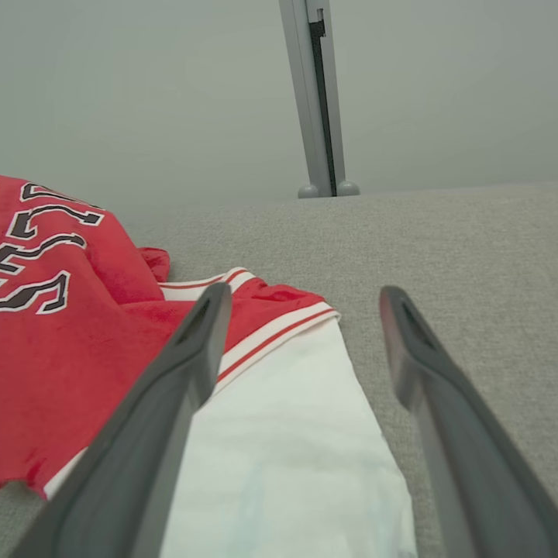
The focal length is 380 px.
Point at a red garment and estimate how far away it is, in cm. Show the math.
Pixel: (44, 315)
Edges: (51, 476), (143, 248)
Size in pixels = sqrt((143 - 51)^2 + (476 - 248)^2) = 246 px
Real size ≈ 13.2 cm
Distance from the camera = focal length * real size / size in pixels = 380 * 13.2 / 246 = 20.4 cm
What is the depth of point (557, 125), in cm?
55.6
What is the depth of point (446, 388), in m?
0.074
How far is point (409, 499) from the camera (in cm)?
14.8
